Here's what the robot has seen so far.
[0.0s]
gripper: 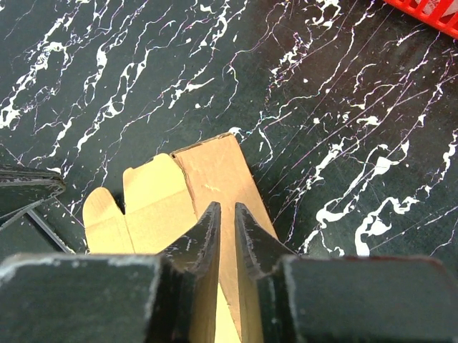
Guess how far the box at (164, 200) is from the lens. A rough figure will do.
It's about 31 cm away.
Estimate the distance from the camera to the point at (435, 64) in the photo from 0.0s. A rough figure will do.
Around 29 cm.
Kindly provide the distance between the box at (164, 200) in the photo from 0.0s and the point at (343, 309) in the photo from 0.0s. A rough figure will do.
Best guess: 30 cm.
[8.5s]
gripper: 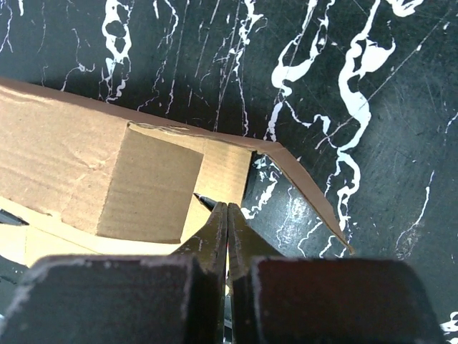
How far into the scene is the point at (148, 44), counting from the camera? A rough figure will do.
Roughly 20 cm from the viewpoint.
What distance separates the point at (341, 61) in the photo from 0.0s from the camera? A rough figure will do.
Around 31 cm.
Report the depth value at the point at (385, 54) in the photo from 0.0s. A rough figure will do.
Maybe 30 cm.
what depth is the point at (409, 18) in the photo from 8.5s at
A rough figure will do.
15 cm.
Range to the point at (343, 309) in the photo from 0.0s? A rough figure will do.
Somewhere near 3 cm.
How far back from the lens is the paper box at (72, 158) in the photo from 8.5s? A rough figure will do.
That's 12 cm.
